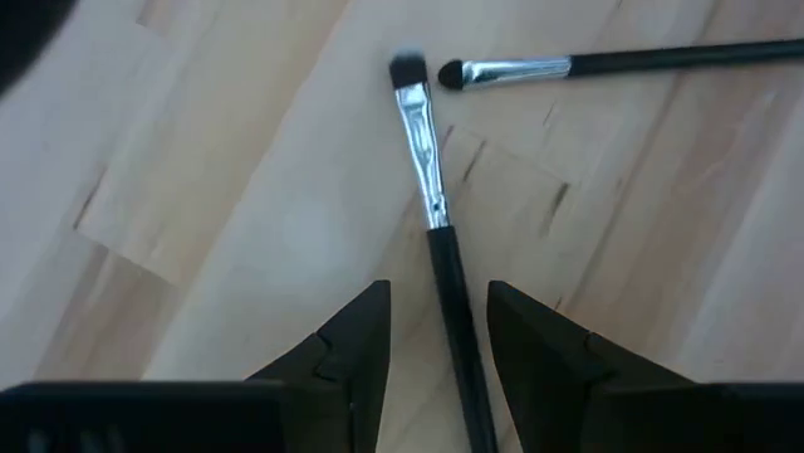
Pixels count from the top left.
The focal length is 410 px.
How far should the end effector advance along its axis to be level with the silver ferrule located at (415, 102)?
approximately 2.4cm

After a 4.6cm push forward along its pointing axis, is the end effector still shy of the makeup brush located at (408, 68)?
no

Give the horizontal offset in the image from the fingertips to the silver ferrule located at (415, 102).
0.7cm to the left

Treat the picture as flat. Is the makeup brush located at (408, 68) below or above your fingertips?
above

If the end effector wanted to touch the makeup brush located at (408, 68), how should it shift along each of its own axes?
0.9cm to the left, 5.9cm up, 2.7cm forward

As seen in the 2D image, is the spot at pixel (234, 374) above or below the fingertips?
below

